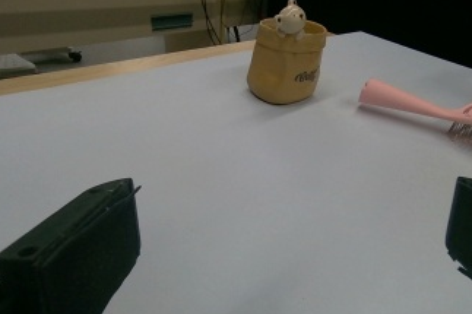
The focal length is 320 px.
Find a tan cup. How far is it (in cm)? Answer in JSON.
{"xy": [285, 63], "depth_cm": 33.2}
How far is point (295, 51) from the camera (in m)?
0.326
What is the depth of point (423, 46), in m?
1.181
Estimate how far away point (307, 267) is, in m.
0.192
